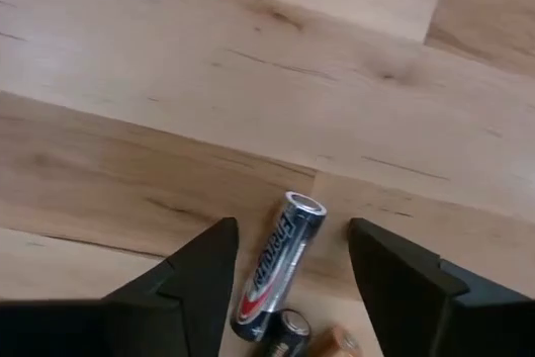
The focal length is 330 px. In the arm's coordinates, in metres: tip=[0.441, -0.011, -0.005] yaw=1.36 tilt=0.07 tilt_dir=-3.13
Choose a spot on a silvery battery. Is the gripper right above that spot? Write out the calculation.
Silvery battery: pixel (278, 265)
Where the gripper would land: (298, 231)
Offset right in the image ≈ -0.006 m
Offset up in the image ≈ -0.005 m
Image right, in the arm's axes = (cos(yaw), sin(yaw)) = (cos(1.36), sin(1.36)) = (0.209, 0.978)
Image up, in the arm's axes = (-sin(yaw), cos(yaw)) = (-0.978, 0.209)
Move = offset right × image right + offset up × image up = -0.006 × (0.209, 0.978) + (-0.005) × (-0.978, 0.209) = (0.004, -0.007) m
Target = tip + move = (0.441, -0.011) + (0.004, -0.007) = (0.445, -0.018) m
Distance to move = √(0.004² + (-0.007)²) = 0.008 m
Lined up (within 0.02 m)? 0.008 < 0.02, so yes
